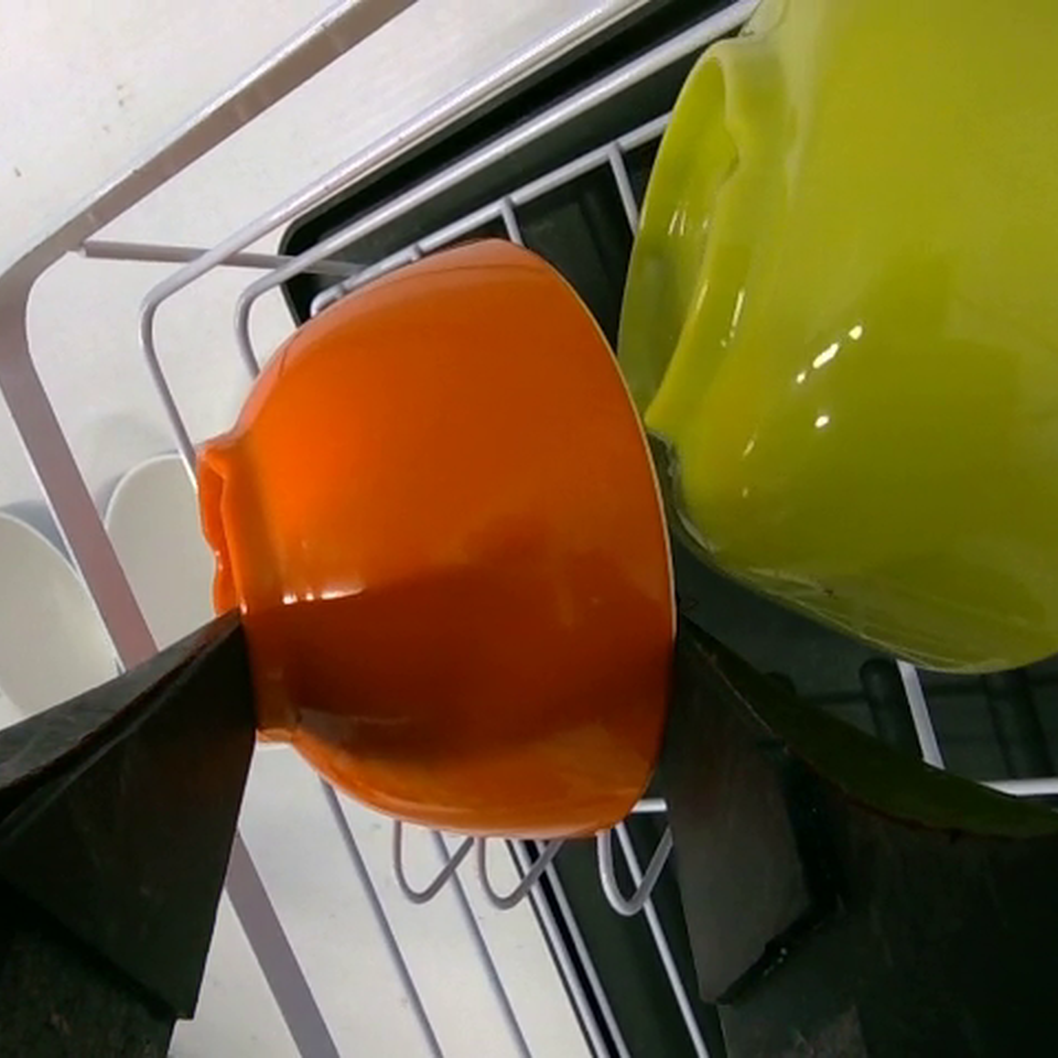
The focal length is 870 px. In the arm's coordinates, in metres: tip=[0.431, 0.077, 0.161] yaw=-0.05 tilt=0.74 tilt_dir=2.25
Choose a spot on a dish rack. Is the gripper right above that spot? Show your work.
Dish rack: pixel (549, 181)
Where the gripper would land: (455, 632)
Error right in the picture: about -0.032 m (measured parallel to the ground, though from here the point appears right of the landing spot)
Error up in the picture: about 0.076 m
Picture right, in the arm's axes = (cos(yaw), sin(yaw)) = (cos(-0.05), sin(-0.05)) = (0.999, -0.050)
Picture up, in the arm's axes = (-sin(yaw), cos(yaw)) = (0.050, 0.999)
Move = error right * picture right + error up * picture up = -0.032 * (0.999, -0.050) + 0.076 * (0.050, 0.999) = (-0.028, 0.078) m
New position = tip + move = (0.431, 0.077) + (-0.028, 0.078) = (0.403, 0.155) m
Length of the move = sqrt((-0.028)^2 + 0.078^2) = 0.083 m
Lined up (within 0.02 m)? 0.083 >= 0.02, so no
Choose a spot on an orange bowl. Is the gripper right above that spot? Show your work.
Orange bowl: pixel (433, 505)
Where the gripper would land: (455, 632)
Error right in the picture: about 0.007 m (measured parallel to the ground, though from here the point appears left of the landing spot)
Error up in the picture: about 0.028 m
Picture right, in the arm's axes = (cos(yaw), sin(yaw)) = (cos(-0.05), sin(-0.05)) = (0.999, -0.050)
Picture up, in the arm's axes = (-sin(yaw), cos(yaw)) = (0.050, 0.999)
Move = error right * picture right + error up * picture up = 0.007 * (0.999, -0.050) + 0.028 * (0.050, 0.999) = (0.008, 0.028) m
New position = tip + move = (0.431, 0.077) + (0.008, 0.028) = (0.439, 0.105) m
Length of the move = sqrt(0.008^2 + 0.028^2) = 0.029 m
Lined up (within 0.02 m)? 0.029 >= 0.02, so no
